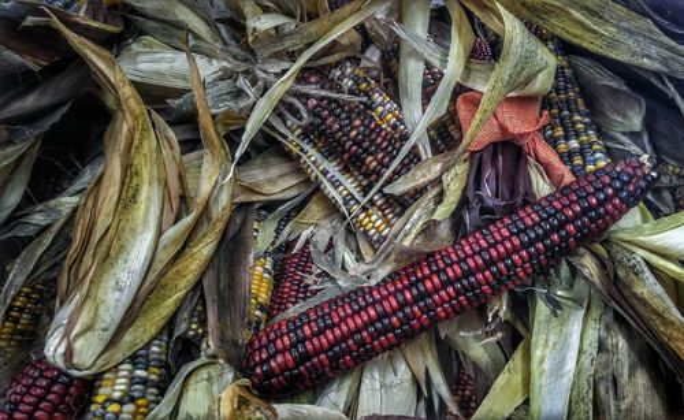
Query: I need the length of the corn cob at column 441, row 282. A rough figure will do.
Result: 0.19m
Query: distance from camera to the orange ribbon bow? A rough figure will do.
Result: 0.43m
Query: How far does the camera sit from the corn cob at column 441, row 282? A rough figure will do.
Result: 0.41m
